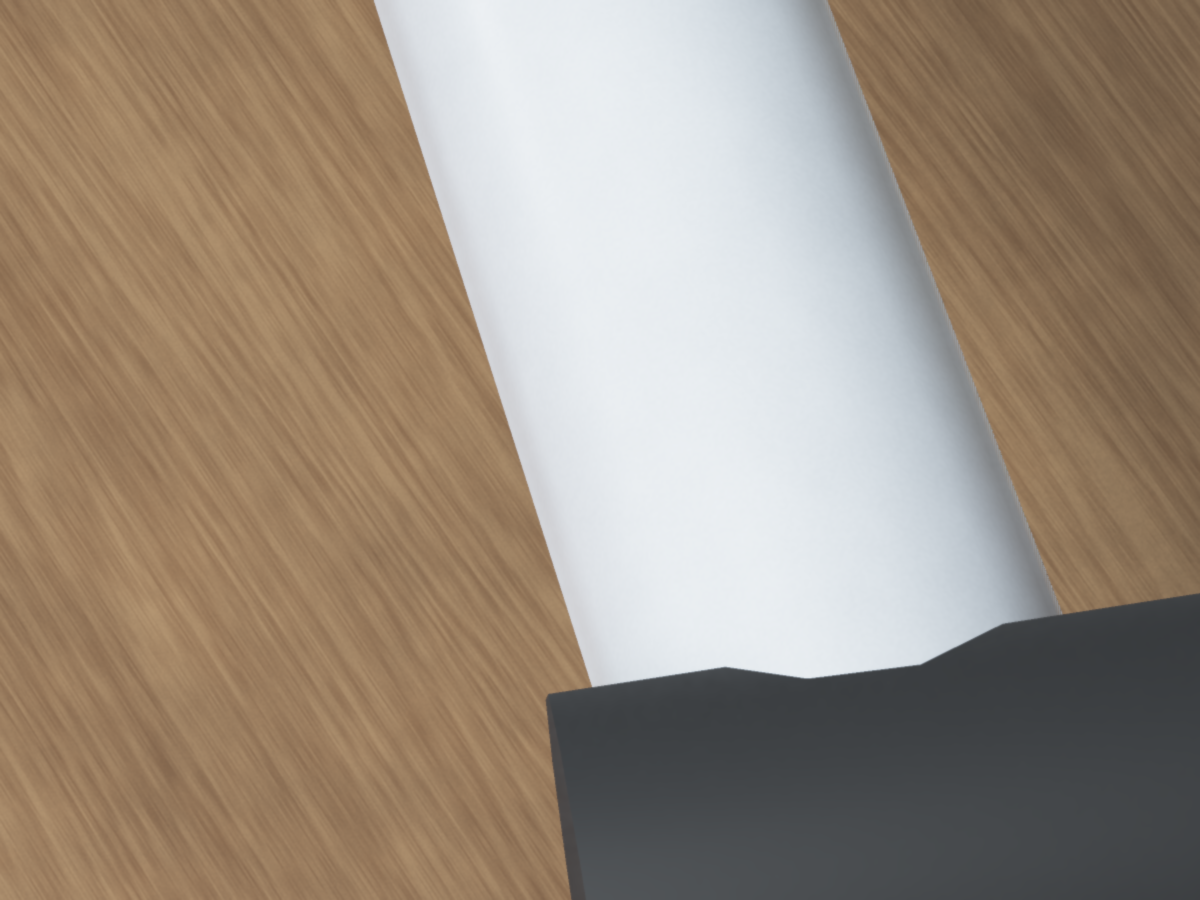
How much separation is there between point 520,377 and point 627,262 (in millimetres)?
27

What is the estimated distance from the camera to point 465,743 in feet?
3.93

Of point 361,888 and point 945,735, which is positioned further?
point 361,888

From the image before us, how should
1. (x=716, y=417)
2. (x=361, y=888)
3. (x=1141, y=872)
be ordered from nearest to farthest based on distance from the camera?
(x=1141, y=872)
(x=716, y=417)
(x=361, y=888)

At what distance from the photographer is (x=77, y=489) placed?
1222mm

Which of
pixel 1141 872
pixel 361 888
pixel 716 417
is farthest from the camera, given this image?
pixel 361 888

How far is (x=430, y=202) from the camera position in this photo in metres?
1.25

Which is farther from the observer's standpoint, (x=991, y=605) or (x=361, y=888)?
(x=361, y=888)

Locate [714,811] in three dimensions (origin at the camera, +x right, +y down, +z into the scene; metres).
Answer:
(0.015, 0.049, 0.617)

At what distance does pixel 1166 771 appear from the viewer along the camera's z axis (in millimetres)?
616

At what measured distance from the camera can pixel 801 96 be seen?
2.284 ft

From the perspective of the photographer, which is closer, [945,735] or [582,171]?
[945,735]

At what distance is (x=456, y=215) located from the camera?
2.345 feet

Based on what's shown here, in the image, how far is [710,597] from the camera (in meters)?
0.65

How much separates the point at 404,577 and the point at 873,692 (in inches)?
23.18

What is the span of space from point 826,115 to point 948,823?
5.23 inches

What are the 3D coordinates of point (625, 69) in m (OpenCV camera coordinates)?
(0.004, -0.058, 0.693)

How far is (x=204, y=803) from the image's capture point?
46.98 inches

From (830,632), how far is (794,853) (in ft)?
0.14

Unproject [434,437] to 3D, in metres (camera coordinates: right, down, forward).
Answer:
(-0.045, -0.003, 1.226)

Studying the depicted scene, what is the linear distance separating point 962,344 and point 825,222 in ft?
1.82

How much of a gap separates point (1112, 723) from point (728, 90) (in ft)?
0.41

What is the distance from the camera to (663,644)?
0.66 metres
